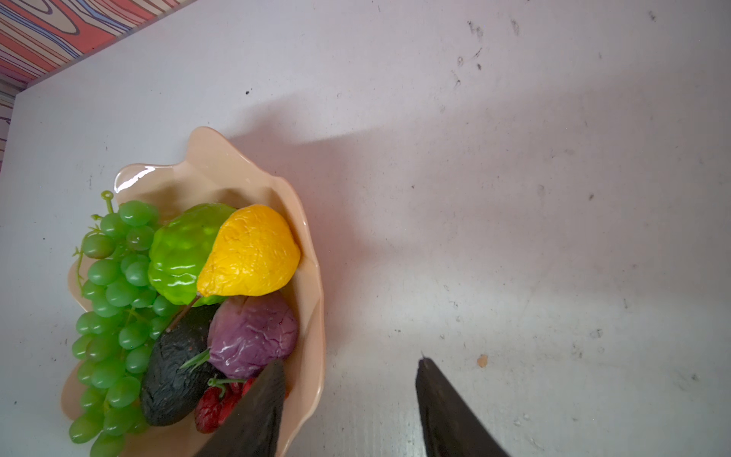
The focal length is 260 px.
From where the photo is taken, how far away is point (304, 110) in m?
0.244

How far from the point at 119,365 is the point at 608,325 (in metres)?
0.328

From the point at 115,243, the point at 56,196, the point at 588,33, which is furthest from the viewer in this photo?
the point at 56,196

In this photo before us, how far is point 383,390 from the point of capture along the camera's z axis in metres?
0.184

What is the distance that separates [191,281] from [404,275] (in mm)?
147

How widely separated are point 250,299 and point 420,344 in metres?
0.119

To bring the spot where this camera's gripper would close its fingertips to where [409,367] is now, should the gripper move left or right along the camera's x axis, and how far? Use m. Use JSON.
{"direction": "right", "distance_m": 0.041}

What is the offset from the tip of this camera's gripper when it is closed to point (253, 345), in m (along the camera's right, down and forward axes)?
(-0.060, 0.018, 0.064)

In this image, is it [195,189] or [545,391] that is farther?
[195,189]

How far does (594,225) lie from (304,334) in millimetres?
194

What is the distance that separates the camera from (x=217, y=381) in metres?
0.160

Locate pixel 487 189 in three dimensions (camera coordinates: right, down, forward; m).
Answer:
(0.094, -0.024, 0.178)

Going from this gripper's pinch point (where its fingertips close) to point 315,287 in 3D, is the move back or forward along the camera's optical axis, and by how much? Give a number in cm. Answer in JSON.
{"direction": "forward", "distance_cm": 6.8}

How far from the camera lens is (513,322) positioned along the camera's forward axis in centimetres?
16.2

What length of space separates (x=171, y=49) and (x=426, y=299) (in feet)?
1.387

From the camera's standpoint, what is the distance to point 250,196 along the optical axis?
0.707 feet

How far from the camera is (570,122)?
0.166m

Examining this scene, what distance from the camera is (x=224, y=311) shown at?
0.543 ft

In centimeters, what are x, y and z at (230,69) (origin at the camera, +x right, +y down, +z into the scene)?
(-13.7, -16.7, 28.8)

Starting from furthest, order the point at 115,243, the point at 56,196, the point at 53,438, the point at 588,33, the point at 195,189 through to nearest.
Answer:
the point at 56,196 → the point at 53,438 → the point at 195,189 → the point at 115,243 → the point at 588,33

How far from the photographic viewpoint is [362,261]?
20.2 centimetres

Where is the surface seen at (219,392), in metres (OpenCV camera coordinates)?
(-0.097, 0.114, 0.188)

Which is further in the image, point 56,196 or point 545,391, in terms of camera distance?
point 56,196

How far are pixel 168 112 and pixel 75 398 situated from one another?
287mm

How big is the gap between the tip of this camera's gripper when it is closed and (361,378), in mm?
111

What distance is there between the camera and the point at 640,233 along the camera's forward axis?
5.74 inches

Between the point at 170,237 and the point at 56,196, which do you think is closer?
the point at 170,237
